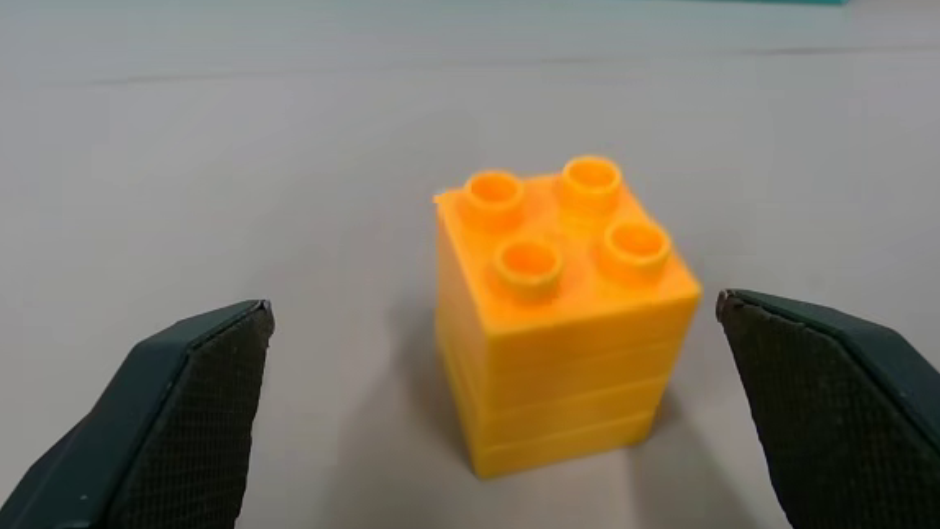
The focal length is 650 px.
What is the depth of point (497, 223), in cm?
10.1
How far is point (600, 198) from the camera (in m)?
0.10
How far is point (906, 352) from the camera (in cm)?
6.9
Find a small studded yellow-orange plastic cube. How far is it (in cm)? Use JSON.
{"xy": [560, 315], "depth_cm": 9.0}
